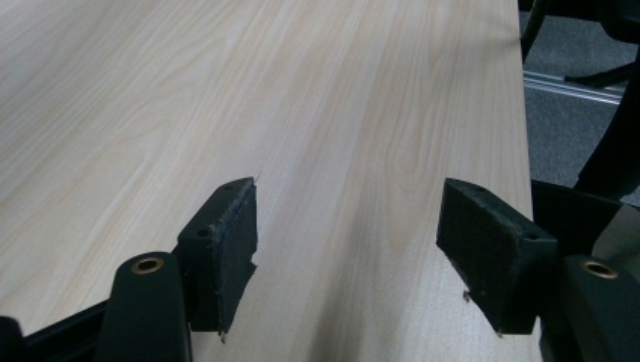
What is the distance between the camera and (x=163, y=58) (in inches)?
10.10

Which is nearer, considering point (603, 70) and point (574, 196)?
point (574, 196)

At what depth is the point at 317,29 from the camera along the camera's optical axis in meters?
0.278

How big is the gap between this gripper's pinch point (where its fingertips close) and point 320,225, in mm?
67

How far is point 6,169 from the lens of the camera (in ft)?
0.648

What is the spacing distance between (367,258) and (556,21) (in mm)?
1847

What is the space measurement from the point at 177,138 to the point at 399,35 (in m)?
0.195

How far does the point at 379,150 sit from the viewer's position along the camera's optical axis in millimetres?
207

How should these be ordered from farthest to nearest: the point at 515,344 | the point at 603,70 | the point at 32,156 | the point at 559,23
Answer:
1. the point at 559,23
2. the point at 603,70
3. the point at 32,156
4. the point at 515,344

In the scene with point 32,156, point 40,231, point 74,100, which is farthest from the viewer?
point 74,100

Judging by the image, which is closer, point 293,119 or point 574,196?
point 293,119

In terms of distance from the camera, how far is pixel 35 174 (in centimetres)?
19.6

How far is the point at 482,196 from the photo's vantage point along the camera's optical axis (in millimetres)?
88

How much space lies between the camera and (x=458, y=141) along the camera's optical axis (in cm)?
21.1

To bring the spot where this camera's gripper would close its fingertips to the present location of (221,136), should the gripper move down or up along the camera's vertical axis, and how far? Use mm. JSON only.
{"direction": "up", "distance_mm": 37}

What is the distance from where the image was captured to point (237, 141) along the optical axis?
0.691 feet

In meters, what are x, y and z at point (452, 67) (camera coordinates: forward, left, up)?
(0.251, -0.102, 0.088)

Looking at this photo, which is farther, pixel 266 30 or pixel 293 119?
pixel 266 30

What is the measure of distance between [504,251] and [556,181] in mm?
1155

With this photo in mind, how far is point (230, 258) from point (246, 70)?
0.665 feet

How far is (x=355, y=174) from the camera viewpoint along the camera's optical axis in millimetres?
197

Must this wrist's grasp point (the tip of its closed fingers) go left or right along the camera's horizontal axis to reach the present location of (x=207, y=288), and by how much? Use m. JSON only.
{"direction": "left", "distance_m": 0.034}

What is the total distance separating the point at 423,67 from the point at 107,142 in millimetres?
229

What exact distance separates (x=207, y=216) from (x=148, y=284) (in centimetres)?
2.1

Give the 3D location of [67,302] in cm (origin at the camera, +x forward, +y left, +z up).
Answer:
(15.6, 12.1, -5.8)

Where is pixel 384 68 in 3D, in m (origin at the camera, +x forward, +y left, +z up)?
(0.250, -0.049, 0.086)

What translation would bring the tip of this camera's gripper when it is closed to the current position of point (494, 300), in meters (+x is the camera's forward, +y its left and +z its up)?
(-0.037, -0.031, -0.021)
